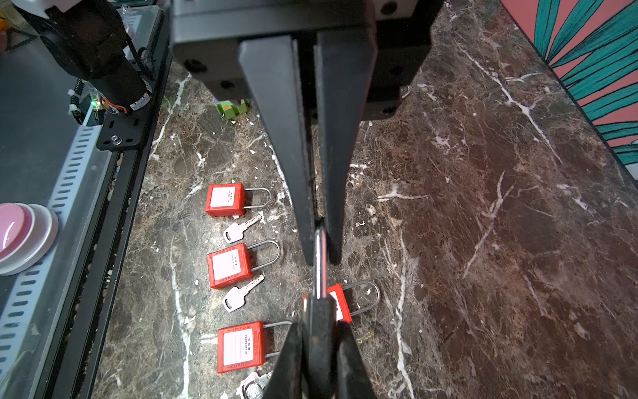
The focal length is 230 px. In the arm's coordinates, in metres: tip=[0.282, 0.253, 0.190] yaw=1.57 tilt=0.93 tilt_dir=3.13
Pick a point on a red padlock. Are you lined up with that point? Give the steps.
Red padlock: pixel (229, 262)
Going straight down, the gripper lands at: (312, 327)
Error right in the image: about -0.098 m
Error up in the image: about 0.066 m
Image right, in the arm's axes = (cos(yaw), sin(yaw)) = (cos(1.57), sin(1.57)) = (0.001, 1.000)
Image up, in the arm's axes = (-sin(yaw), cos(yaw)) = (-1.000, 0.001)
Move = error right * image right + error up * image up = -0.098 * (0.001, 1.000) + 0.066 * (-1.000, 0.001) = (-0.066, -0.098) m
Goal = tip + move = (0.282, 0.253) + (-0.066, -0.098) = (0.216, 0.155) m
Distance to move = sqrt((-0.066)^2 + (-0.098)^2) = 0.118 m
Lined up (within 0.02 m)? 0.118 >= 0.02, so no
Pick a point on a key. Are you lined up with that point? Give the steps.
Key: pixel (233, 301)
Going straight down, the gripper lands at: (312, 327)
Error right in the image: about -0.094 m
Error up in the image: about 0.027 m
Image right, in the arm's axes = (cos(yaw), sin(yaw)) = (cos(1.57), sin(1.57)) = (0.001, 1.000)
Image up, in the arm's axes = (-sin(yaw), cos(yaw)) = (-1.000, 0.001)
Move = error right * image right + error up * image up = -0.094 * (0.001, 1.000) + 0.027 * (-1.000, 0.001) = (-0.027, -0.094) m
Goal = tip + move = (0.282, 0.253) + (-0.027, -0.094) = (0.255, 0.159) m
Distance to move = sqrt((-0.027)^2 + (-0.094)^2) = 0.098 m
Lined up (within 0.02 m)? 0.098 >= 0.02, so no
